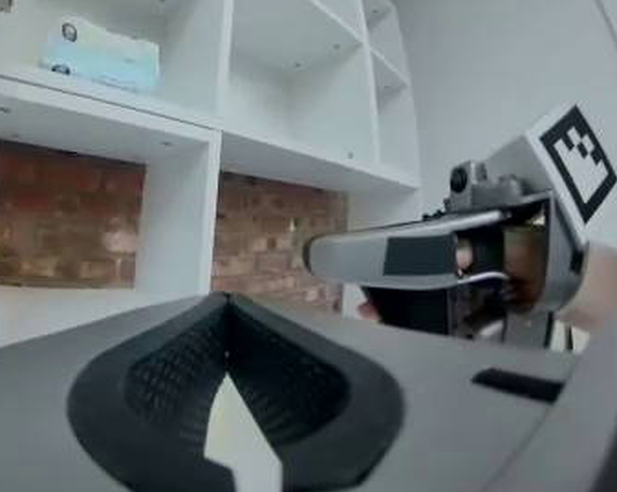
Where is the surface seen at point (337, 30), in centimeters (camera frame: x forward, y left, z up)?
(50.8, -9.6, 46.6)

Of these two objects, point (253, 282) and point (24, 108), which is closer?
point (24, 108)

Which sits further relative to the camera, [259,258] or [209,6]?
[259,258]

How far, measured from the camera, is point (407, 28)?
105.3cm

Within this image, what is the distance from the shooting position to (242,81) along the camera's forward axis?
0.58m

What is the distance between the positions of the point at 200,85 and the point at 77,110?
0.18 metres

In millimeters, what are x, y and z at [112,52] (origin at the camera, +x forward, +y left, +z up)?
(186, 195, 192)

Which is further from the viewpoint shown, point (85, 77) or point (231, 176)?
point (231, 176)

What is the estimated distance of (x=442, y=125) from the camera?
1.05 metres

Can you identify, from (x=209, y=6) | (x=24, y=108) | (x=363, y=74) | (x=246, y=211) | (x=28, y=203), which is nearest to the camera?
(x=24, y=108)

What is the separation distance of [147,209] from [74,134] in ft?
0.63

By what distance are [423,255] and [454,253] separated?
16 mm

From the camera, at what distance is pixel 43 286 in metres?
0.37

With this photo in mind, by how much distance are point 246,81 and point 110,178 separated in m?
0.40

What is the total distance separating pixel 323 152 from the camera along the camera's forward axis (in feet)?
1.47

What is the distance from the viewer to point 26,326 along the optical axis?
0.706 ft

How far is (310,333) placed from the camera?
0.289 ft

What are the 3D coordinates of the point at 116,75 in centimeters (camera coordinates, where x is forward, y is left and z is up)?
(19.1, 18.5, 16.2)

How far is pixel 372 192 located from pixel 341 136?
33.0cm

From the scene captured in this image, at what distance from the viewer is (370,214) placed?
37.30 inches

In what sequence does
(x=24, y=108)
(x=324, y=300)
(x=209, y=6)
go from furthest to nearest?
(x=324, y=300), (x=209, y=6), (x=24, y=108)

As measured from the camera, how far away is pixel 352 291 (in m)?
1.01

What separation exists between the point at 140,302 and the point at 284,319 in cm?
38.6
